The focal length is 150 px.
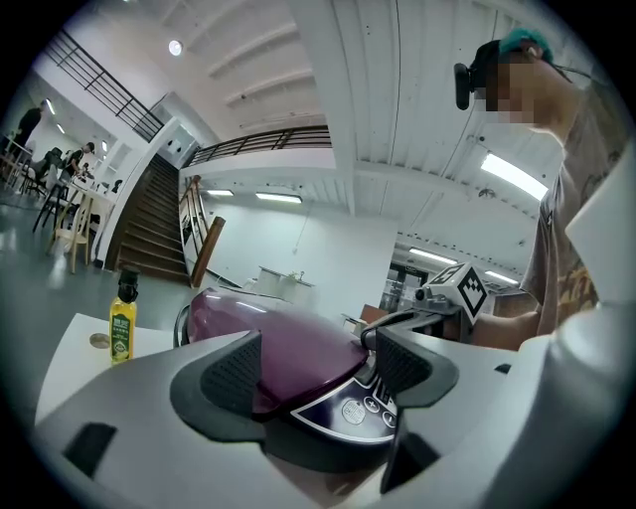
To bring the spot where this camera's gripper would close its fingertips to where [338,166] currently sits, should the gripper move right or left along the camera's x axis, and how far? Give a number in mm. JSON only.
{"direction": "right", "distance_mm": 277}

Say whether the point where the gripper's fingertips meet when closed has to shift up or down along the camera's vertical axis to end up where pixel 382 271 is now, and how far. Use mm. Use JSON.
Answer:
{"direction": "down", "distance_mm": 229}

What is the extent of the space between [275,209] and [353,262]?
91.47 inches

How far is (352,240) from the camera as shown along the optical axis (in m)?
2.998

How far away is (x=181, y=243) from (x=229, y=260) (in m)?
1.372

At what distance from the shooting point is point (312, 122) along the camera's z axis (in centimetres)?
429.0

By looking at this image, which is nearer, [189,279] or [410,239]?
[189,279]

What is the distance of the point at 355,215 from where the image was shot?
10.187ft

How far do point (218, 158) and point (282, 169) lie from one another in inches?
108.80

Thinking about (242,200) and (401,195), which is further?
(242,200)

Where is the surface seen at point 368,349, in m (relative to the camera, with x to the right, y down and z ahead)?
(0.066, 0.120, 0.172)

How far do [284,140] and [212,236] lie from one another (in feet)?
7.829

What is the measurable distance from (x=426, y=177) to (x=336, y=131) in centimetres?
130.4

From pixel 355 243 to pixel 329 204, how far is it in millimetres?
1100

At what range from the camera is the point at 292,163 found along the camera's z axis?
217.5 cm

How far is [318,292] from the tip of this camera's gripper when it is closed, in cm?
286.5

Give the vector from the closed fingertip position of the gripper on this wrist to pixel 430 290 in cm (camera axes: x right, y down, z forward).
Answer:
(16.7, -0.1, 8.7)

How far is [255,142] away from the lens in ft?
9.953

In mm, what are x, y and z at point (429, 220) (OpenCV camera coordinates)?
(2191, -721, 2491)

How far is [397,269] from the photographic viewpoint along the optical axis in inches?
201.12

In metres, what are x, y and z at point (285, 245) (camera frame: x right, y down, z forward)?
(-0.710, -0.270, 3.321)

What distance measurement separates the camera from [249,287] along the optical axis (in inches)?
110.55

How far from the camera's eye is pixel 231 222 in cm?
393.2

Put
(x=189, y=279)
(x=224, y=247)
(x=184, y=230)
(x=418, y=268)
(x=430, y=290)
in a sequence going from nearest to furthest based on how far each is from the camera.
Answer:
(x=430, y=290) → (x=189, y=279) → (x=184, y=230) → (x=224, y=247) → (x=418, y=268)

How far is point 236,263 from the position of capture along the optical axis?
3.538 meters

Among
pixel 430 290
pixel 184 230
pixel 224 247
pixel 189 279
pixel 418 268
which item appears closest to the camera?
pixel 430 290

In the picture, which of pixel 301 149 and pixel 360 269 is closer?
pixel 301 149
